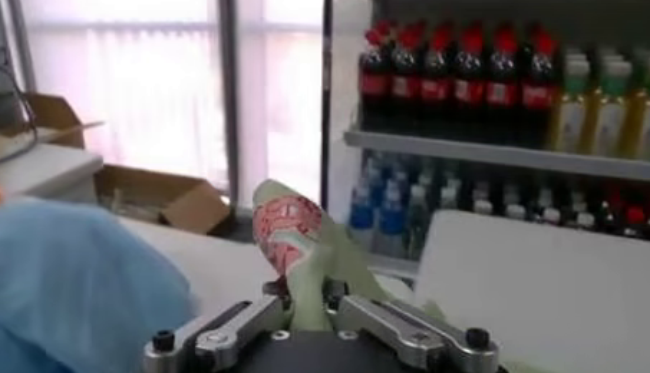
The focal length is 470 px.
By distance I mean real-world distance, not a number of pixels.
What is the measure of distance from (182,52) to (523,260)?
5.980 feet

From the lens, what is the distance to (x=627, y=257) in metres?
0.552

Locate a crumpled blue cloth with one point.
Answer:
(30, 304)

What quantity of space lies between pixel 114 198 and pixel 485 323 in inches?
82.64

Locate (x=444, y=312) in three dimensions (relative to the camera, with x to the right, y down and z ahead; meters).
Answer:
(0.109, 0.116, 0.457)

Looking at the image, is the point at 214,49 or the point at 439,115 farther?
the point at 214,49

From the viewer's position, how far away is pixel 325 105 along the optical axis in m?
1.097

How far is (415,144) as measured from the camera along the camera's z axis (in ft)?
3.767

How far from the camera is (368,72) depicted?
3.761 feet

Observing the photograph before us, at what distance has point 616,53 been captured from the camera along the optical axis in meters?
1.088

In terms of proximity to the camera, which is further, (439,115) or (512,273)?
(439,115)

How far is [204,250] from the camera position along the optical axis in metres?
0.540

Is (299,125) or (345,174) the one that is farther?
(299,125)

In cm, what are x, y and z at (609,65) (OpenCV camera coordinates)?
(57.3, -24.7, 101.3)

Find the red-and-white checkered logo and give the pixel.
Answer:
(287,225)

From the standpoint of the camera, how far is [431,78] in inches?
43.45

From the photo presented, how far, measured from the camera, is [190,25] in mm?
1950

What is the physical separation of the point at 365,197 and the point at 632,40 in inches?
29.57

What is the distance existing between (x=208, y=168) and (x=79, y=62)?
0.839m
